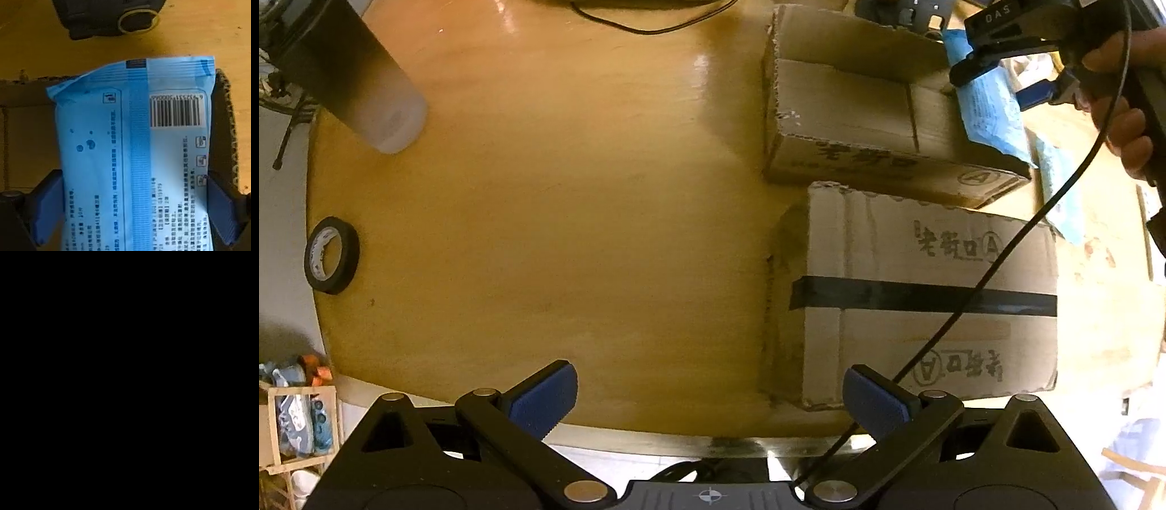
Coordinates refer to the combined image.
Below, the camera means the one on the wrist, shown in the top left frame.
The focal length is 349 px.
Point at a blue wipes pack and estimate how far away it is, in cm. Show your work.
Location: (134, 167)
Endpoints: (61, 169), (208, 170)
Apparent span = √((208 - 61)² + (170 - 169)²) = 147 px
Physical span ≈ 5.7 cm
Depth = focal length · physical span / apparent span = 349 · 5.7 / 147 = 13.5 cm
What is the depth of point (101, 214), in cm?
12.9
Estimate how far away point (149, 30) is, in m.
0.26
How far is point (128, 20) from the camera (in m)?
0.23
